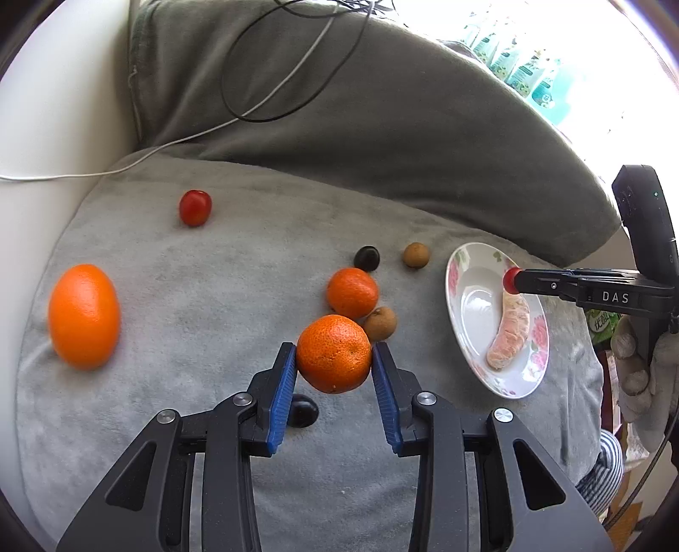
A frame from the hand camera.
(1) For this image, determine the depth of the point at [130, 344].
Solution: approximately 14.8 cm
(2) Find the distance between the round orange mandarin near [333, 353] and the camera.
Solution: approximately 10.2 cm
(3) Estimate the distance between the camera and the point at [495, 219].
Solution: approximately 33.5 cm
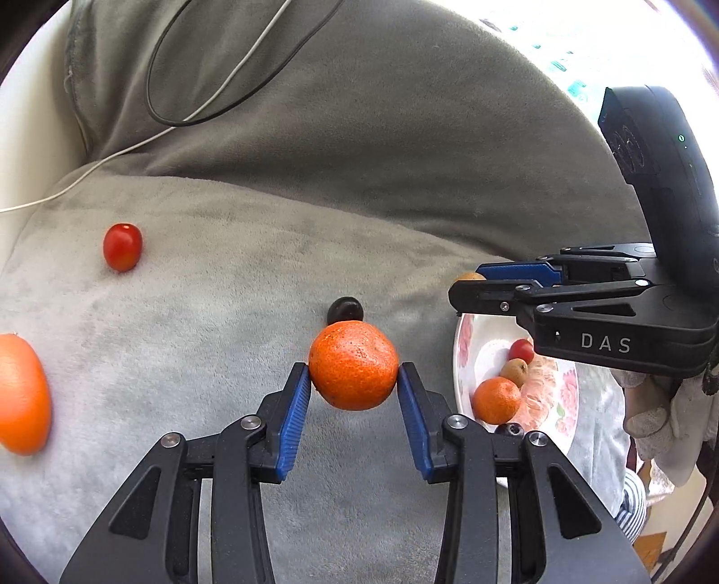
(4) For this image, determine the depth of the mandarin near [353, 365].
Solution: approximately 10.4 cm
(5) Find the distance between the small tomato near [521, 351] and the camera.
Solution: approximately 20.9 cm
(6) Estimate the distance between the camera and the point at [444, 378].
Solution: approximately 19.2 cm
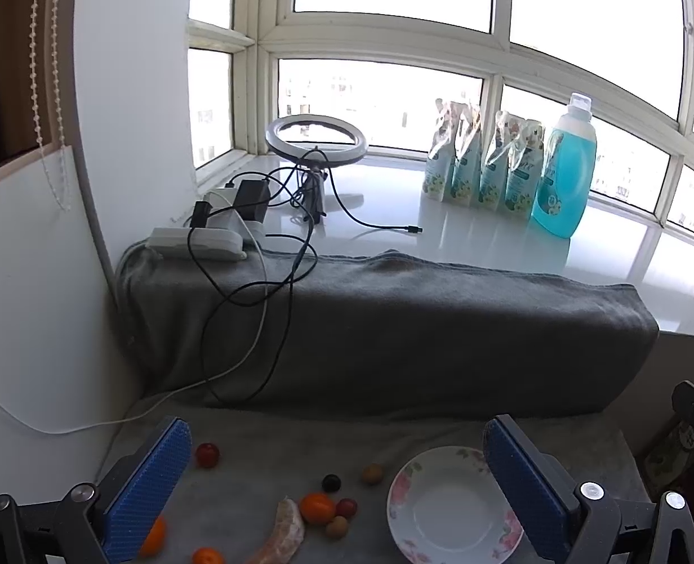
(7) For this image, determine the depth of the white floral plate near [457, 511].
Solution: approximately 34.5 cm
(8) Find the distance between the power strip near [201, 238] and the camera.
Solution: approximately 40.0 cm
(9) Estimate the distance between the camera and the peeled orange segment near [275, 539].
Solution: approximately 30.0 cm
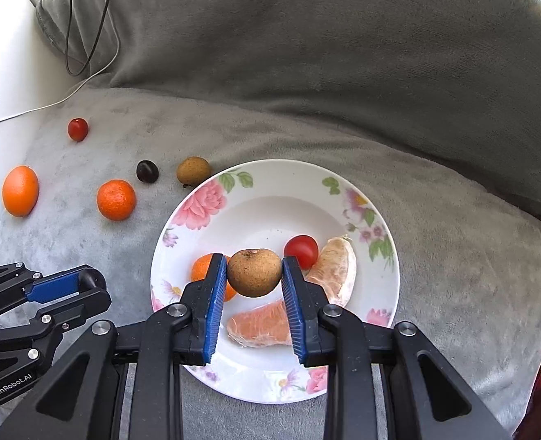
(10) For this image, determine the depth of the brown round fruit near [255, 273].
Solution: approximately 11.4 cm
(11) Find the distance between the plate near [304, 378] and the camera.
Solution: approximately 15.0 cm
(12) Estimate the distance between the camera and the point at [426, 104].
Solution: approximately 16.3 cm
